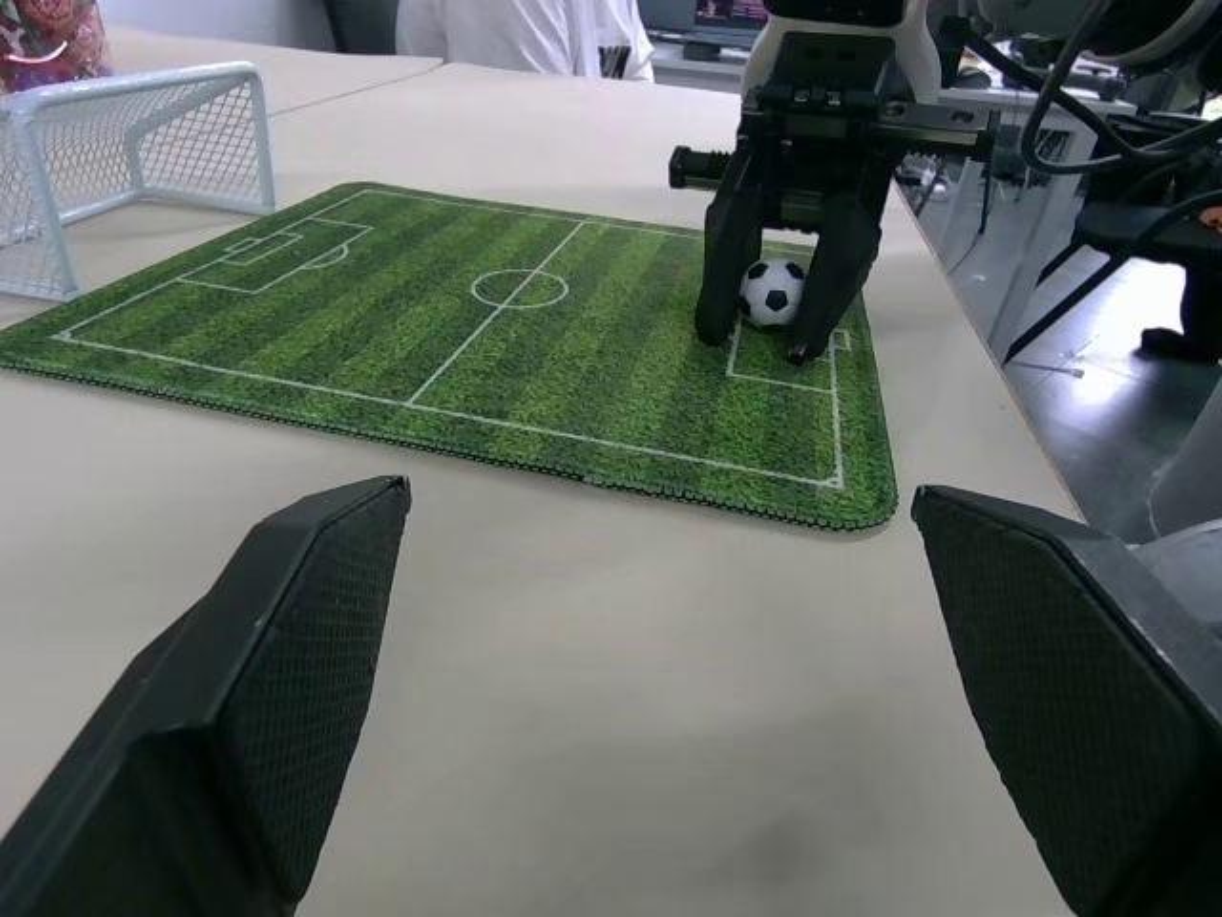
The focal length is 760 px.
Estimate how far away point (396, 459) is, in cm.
17.0
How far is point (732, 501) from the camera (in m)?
0.162
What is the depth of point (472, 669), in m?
0.121
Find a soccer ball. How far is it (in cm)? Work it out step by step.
Position in the image: (774, 281)
Edges: (764, 325), (777, 259)
Span in pixels = sqrt((777 - 764)**2 + (325 - 259)**2) = 67 px
Actual span ~ 2.1 cm
Distance from the camera = focal length * actual span / span in pixels = 760 * 2.1 / 67 = 23.8 cm
